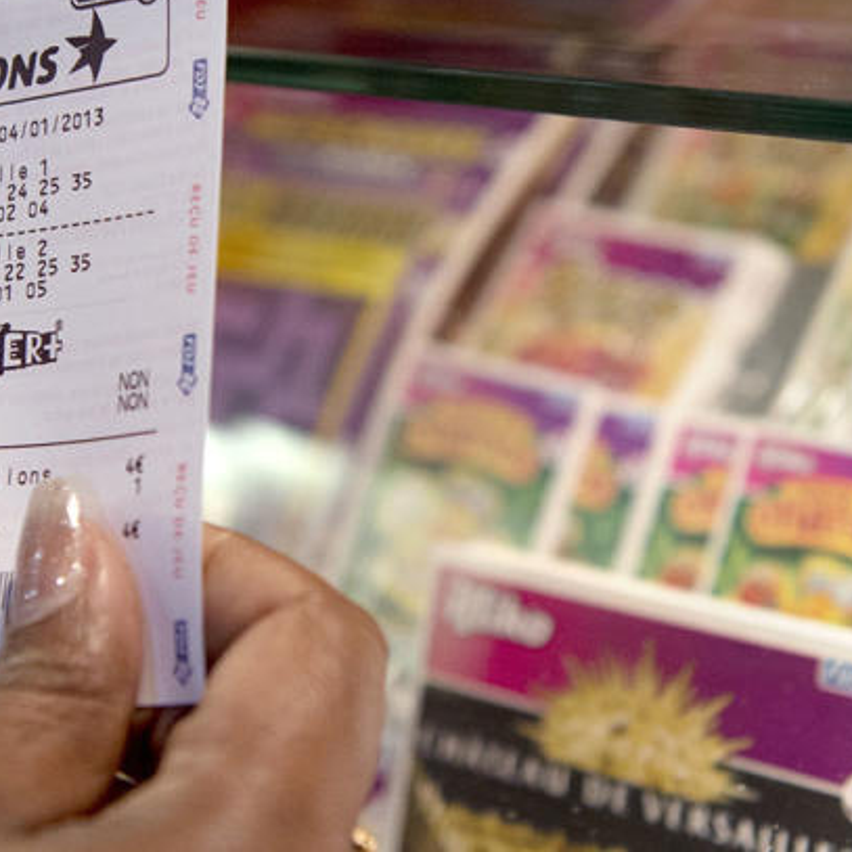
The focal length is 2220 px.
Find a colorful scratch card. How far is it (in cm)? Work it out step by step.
Pixel: (626, 302)
Edge pixels: (484, 298), (769, 302)
Apparent size = √((769 - 484)² + (302 - 298)²) = 285 px
Real size ≈ 7.1 cm
Distance = focal length · real size / apparent size = 2220 · 7.1 / 285 = 55.3 cm
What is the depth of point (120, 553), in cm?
38.2
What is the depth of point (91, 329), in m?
0.396
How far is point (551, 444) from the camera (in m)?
0.533
